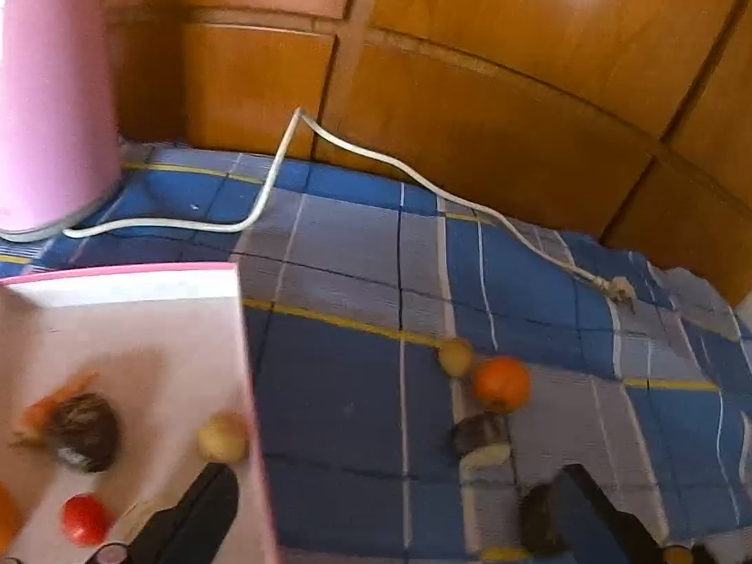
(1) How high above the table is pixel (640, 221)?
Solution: 5.0 centimeters
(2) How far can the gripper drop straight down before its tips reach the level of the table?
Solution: 9.6 centimeters
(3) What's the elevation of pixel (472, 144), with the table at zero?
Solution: 6.1 centimeters
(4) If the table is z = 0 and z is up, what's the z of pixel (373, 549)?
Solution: 0.0 centimeters
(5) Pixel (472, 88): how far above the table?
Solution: 12.1 centimeters
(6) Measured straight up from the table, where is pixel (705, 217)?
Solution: 10.5 centimeters
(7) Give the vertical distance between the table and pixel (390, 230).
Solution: 0.0 centimeters
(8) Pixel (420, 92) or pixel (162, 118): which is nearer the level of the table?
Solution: Pixel (162, 118)
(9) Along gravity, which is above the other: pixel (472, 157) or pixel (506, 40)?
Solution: Pixel (506, 40)
